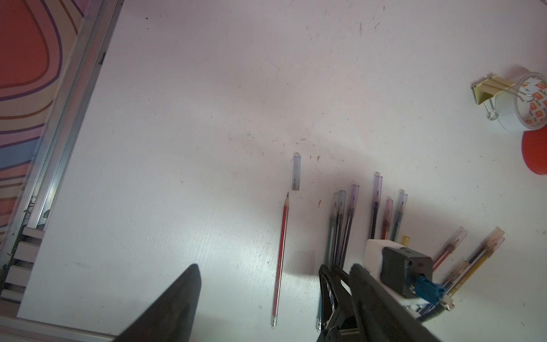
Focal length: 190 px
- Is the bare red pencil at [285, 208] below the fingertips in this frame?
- No.
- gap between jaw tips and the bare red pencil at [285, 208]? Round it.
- 18cm in a straight line.
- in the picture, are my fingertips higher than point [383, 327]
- Yes.
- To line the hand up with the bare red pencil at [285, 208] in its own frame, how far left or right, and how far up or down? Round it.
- Shift 2cm right and 9cm down.
